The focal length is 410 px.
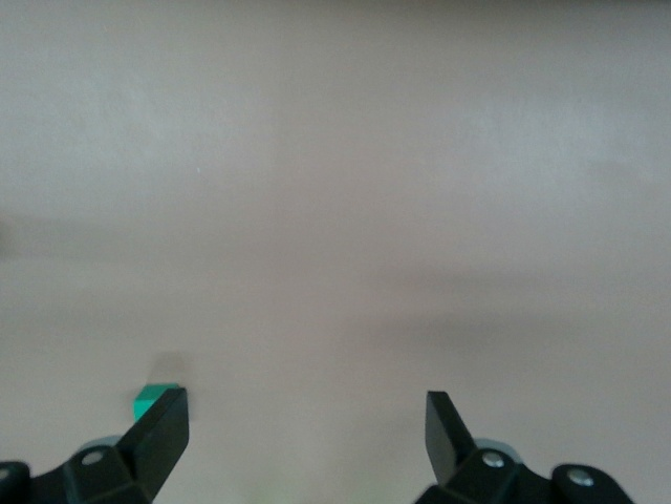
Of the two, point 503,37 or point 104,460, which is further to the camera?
point 503,37

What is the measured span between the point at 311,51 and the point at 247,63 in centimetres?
8.9

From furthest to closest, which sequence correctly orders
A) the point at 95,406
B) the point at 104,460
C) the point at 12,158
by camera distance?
the point at 95,406 > the point at 12,158 > the point at 104,460

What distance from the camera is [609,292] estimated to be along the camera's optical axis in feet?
2.124

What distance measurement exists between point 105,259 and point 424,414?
54.8 centimetres

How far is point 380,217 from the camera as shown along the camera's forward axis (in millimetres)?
601

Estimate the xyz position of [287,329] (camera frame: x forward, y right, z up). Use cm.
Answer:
(62.2, -7.7, -11.6)

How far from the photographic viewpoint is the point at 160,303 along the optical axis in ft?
1.975

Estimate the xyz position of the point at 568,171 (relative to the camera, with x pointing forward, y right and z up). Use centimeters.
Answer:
(60.8, 34.8, 12.4)

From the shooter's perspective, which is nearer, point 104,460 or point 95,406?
point 104,460

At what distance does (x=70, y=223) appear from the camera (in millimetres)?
572

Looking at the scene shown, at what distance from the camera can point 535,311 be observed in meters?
0.645

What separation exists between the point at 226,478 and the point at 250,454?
0.059 m

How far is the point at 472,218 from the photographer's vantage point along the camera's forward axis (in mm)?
611

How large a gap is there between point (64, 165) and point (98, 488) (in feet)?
1.949

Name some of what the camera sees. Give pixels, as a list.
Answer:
- green cube [152,399]

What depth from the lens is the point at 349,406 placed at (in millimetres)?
653

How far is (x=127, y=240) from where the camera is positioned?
22.91 inches
